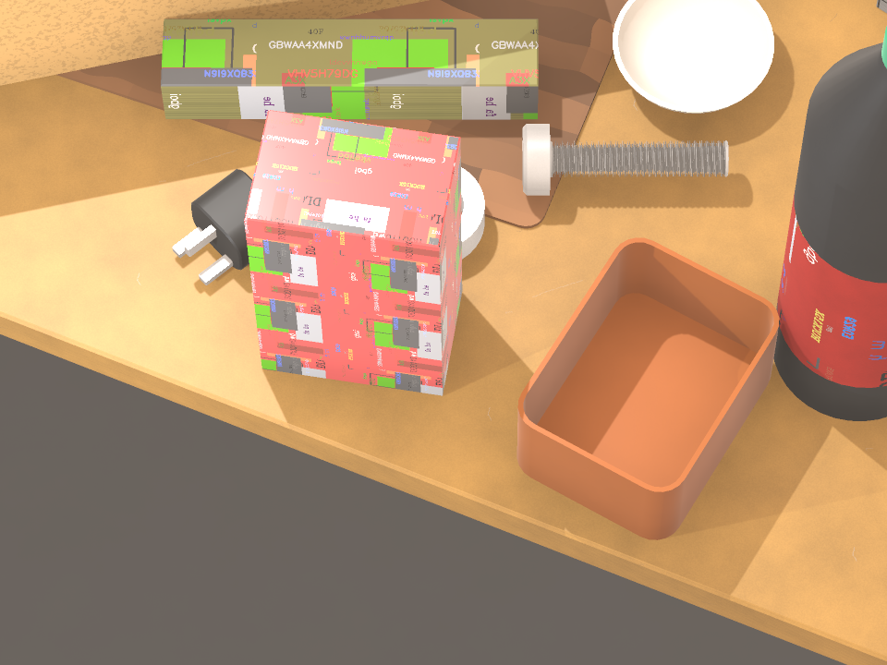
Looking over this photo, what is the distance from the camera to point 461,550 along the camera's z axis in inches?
113.48

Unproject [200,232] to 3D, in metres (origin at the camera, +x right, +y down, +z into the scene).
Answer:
(-0.129, -0.053, 1.959)

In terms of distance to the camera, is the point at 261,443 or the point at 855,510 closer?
the point at 855,510

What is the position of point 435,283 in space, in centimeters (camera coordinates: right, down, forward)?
(-0.4, -2.4, 181.0)

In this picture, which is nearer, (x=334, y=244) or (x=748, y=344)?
(x=334, y=244)

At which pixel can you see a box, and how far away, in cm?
[356, 251], 179.5 cm

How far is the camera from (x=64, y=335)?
1942 millimetres

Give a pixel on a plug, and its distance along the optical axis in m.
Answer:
(220, 225), 1.933 m

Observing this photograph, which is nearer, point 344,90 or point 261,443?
point 344,90

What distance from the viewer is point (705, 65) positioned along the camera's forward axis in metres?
2.008

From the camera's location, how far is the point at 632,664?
283.8cm

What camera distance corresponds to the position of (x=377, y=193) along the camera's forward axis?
1.790 metres

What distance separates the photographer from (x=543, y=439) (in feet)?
6.078

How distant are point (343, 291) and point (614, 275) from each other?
0.518 feet

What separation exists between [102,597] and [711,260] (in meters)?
1.026

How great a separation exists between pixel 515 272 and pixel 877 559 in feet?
0.811

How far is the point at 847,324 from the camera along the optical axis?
5.979 feet

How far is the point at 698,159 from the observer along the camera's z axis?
195.2 centimetres
